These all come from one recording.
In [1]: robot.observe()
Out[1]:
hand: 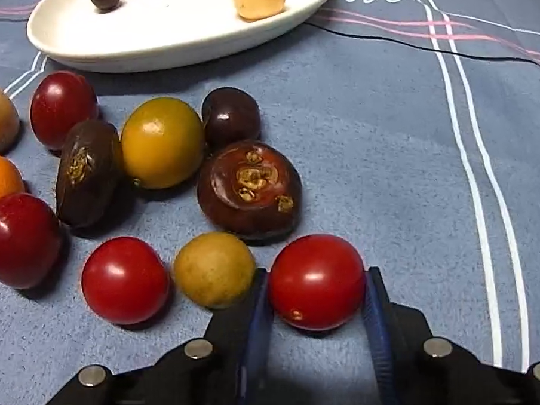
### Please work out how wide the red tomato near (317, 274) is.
approx. 1.2 in

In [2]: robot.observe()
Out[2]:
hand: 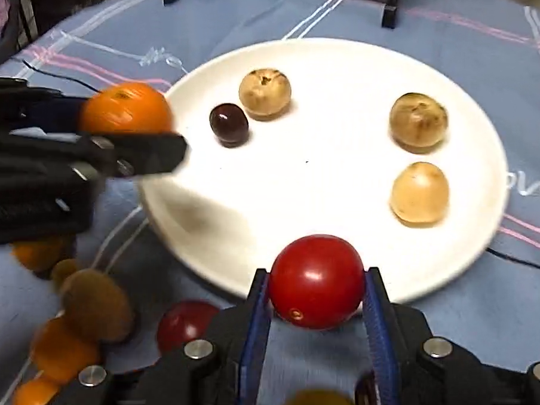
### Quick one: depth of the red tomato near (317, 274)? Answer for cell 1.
approx. 4.2 in

